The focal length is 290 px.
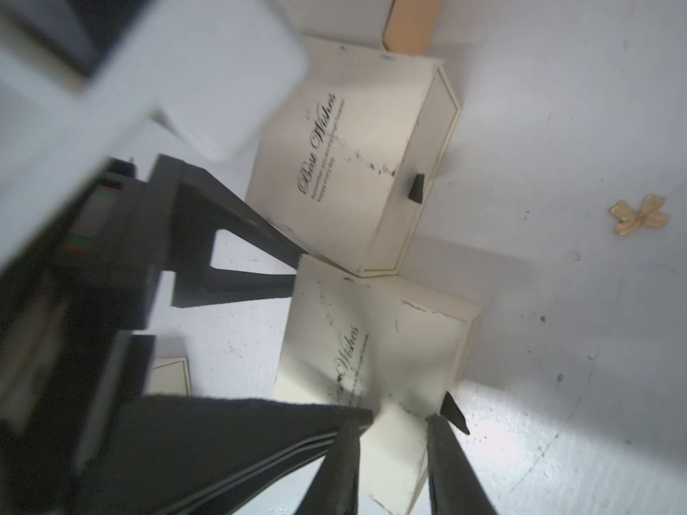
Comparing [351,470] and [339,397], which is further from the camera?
[339,397]

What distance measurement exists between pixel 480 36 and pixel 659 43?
0.201ft

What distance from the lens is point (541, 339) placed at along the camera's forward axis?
10.9 centimetres

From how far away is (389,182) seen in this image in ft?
0.360

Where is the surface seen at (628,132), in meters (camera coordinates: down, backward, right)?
(-0.042, -0.097, 0.102)

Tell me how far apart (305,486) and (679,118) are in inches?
9.18

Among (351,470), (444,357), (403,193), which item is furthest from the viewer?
(403,193)

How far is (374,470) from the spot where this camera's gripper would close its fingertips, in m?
0.032

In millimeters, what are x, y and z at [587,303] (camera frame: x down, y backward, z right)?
(16, -102, 92)

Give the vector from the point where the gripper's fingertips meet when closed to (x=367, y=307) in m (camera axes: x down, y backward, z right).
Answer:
(-0.035, -0.020, -0.002)

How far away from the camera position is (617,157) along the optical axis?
0.098 meters

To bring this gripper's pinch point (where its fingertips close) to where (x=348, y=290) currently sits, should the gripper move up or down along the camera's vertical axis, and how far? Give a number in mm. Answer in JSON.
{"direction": "up", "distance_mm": 40}

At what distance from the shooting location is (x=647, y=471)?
0.301ft

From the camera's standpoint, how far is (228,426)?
0.249 ft

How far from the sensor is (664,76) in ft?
0.303

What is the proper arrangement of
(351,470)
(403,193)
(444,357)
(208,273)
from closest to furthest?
(351,470) → (444,357) → (403,193) → (208,273)

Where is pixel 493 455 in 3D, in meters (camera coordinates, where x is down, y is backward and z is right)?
(0.079, -0.117, 0.065)

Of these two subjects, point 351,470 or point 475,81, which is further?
point 475,81

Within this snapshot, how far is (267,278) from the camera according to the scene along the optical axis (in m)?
0.159

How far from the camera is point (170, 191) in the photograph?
0.109 m

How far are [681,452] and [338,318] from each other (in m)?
0.126

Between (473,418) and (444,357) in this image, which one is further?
(473,418)

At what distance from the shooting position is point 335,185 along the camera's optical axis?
0.123 metres

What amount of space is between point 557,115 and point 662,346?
0.284 ft

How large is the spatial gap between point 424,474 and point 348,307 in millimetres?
65

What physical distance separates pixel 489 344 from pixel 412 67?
107mm

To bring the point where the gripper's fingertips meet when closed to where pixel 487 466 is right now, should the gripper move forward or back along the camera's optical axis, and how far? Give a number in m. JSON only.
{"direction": "forward", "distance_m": 0.026}
